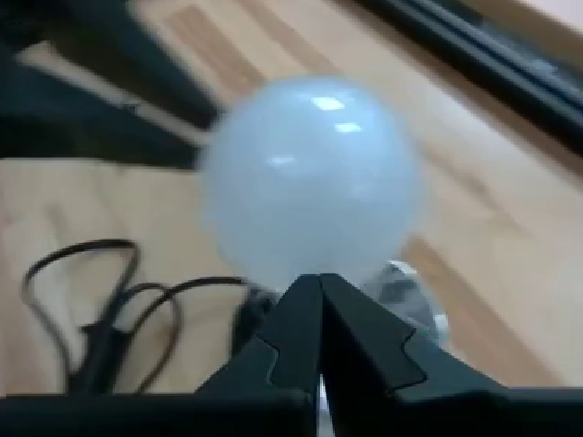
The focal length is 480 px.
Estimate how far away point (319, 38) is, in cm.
37.2
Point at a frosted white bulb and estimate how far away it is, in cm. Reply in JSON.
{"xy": [309, 166], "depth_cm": 11.5}
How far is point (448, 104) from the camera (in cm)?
30.9
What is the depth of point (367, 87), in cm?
33.1
